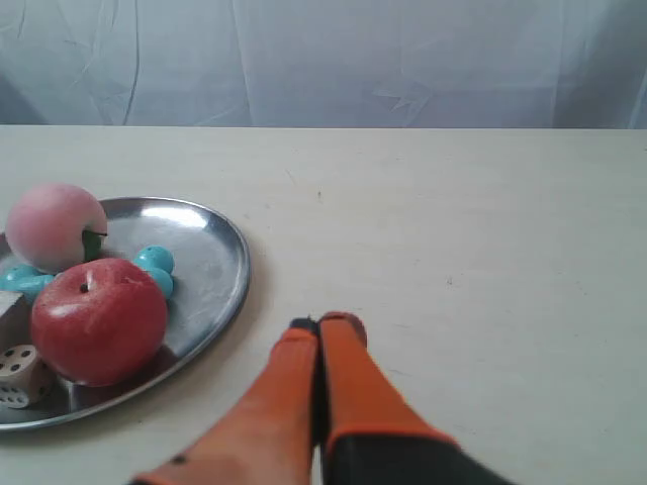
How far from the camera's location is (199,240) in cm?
47.7

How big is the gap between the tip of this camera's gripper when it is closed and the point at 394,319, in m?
0.265

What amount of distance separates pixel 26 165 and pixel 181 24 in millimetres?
309

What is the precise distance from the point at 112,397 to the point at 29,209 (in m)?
0.178

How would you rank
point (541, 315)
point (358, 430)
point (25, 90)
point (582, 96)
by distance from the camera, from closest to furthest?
1. point (358, 430)
2. point (541, 315)
3. point (582, 96)
4. point (25, 90)

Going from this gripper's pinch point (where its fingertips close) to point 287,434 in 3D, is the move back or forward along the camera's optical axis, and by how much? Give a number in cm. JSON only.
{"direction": "back", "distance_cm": 5.0}

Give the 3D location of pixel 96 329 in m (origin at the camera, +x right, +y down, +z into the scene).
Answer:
(-0.133, 0.064, 0.297)

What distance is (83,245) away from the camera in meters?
0.433

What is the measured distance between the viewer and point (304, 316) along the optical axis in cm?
38.4

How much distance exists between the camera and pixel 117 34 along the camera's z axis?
2.620 feet

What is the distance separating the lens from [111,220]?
0.513 metres

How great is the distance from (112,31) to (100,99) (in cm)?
13.1

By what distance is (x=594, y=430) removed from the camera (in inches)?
11.56

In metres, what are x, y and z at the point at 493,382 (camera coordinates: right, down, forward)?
(0.111, 0.104, 0.325)

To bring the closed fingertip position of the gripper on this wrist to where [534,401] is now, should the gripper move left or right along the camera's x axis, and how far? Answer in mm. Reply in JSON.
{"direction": "right", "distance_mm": 132}

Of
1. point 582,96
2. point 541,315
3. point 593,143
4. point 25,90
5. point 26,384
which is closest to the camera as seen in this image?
point 26,384

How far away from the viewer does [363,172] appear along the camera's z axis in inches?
22.69

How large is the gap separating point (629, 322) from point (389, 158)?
0.317 meters

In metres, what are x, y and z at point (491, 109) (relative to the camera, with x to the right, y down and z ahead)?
(0.256, -0.170, 0.756)

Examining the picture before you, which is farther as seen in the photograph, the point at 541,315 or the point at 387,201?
the point at 387,201

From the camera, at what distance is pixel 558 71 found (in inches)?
27.83

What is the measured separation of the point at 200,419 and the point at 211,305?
0.105 meters

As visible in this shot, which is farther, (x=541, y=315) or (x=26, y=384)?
(x=541, y=315)

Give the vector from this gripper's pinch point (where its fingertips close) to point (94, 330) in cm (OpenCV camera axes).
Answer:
(-13.4, 3.2, 17.6)

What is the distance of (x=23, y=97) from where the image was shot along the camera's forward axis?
2.980 ft

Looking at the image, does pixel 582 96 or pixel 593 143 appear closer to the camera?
pixel 593 143

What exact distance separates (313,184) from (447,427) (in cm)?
32.0
